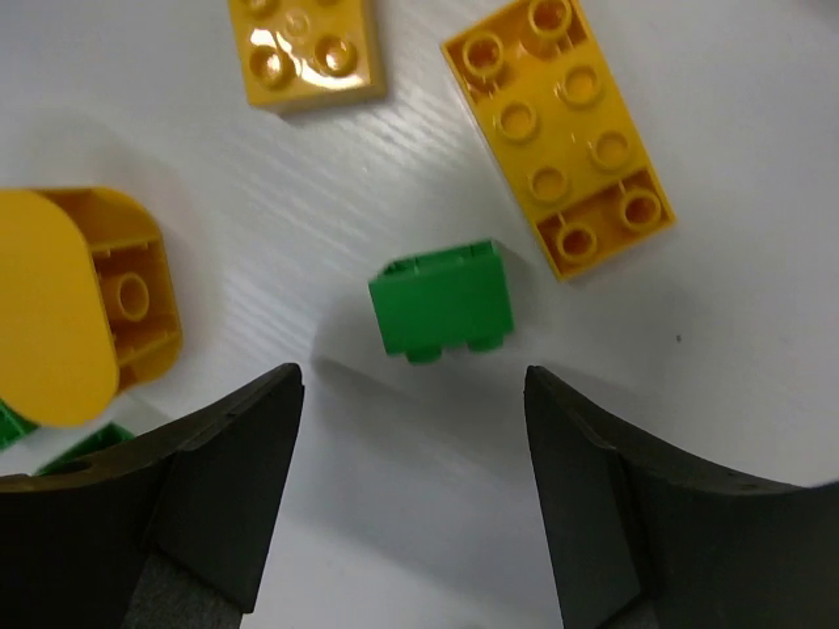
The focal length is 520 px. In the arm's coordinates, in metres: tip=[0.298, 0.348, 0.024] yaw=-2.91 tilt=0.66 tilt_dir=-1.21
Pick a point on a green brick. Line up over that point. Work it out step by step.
Green brick: pixel (16, 426)
Going straight down, the gripper lands at: (414, 367)
Gap right in the image: about -0.113 m
Gap up in the image: about -0.014 m
Image right, in the arm's axes = (cos(yaw), sin(yaw)) = (cos(-2.91), sin(-2.91)) = (-0.973, -0.230)
Image up, in the arm's axes = (-sin(yaw), cos(yaw)) = (0.230, -0.973)
Move = gap right * image right + gap up * image up = -0.113 * (-0.973, -0.230) + (-0.014) * (0.230, -0.973) = (0.107, 0.040) m
Goal = tip + move = (0.298, 0.348) + (0.107, 0.040) = (0.405, 0.388) m
Distance to move = sqrt(0.107^2 + 0.040^2) = 0.114 m
Lined up before moving (within 0.02 m)? 0.114 >= 0.02, so no
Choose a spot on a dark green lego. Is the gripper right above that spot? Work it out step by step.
Dark green lego: pixel (438, 300)
Going straight down, the gripper lands at: (414, 367)
Gap right in the image: about 0.011 m
Gap up in the image: about 0.027 m
Image right, in the arm's axes = (cos(yaw), sin(yaw)) = (cos(-2.91), sin(-2.91)) = (-0.973, -0.230)
Image up, in the arm's axes = (-sin(yaw), cos(yaw)) = (0.230, -0.973)
Move = gap right * image right + gap up * image up = 0.011 * (-0.973, -0.230) + 0.027 * (0.230, -0.973) = (-0.004, -0.029) m
Goal = tip + move = (0.298, 0.348) + (-0.004, -0.029) = (0.294, 0.319) m
Distance to move = sqrt((-0.004)^2 + (-0.029)^2) = 0.029 m
Lined up (within 0.02 m)? 0.029 >= 0.02, so no
